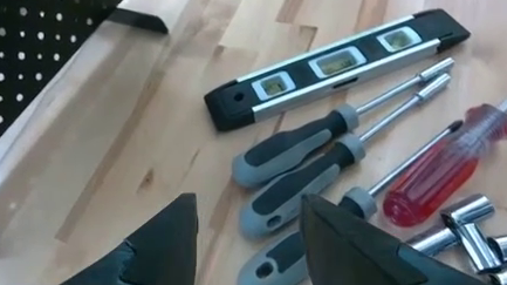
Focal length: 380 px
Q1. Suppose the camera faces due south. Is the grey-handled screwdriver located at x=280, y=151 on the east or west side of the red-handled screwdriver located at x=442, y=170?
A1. East.

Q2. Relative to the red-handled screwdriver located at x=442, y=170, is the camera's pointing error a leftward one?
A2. Yes.

